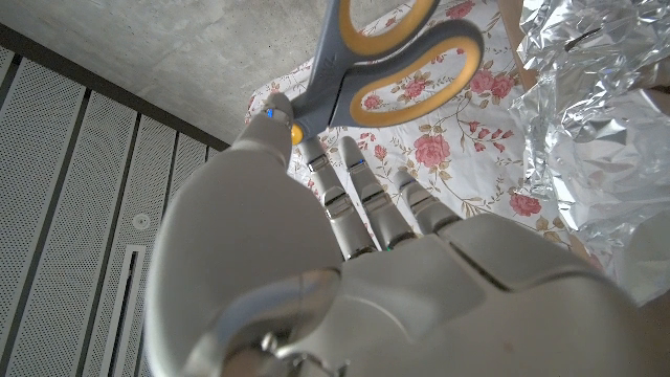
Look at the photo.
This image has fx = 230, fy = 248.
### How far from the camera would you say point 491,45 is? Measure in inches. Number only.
22.6

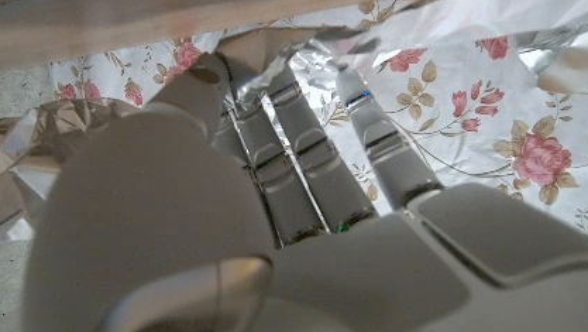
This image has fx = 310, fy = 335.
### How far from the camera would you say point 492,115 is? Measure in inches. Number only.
16.8

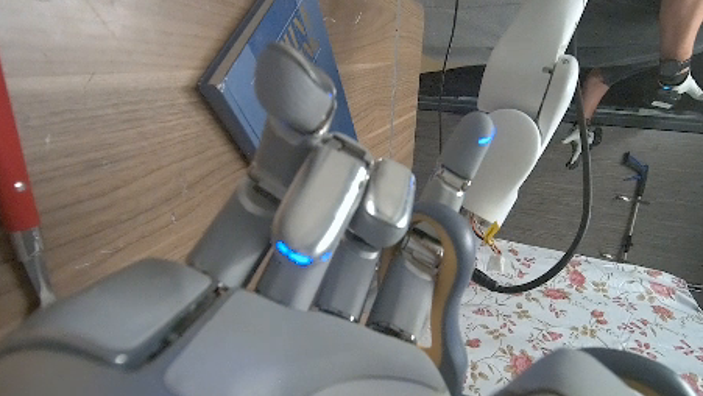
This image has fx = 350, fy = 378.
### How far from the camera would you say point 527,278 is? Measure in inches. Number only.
42.5

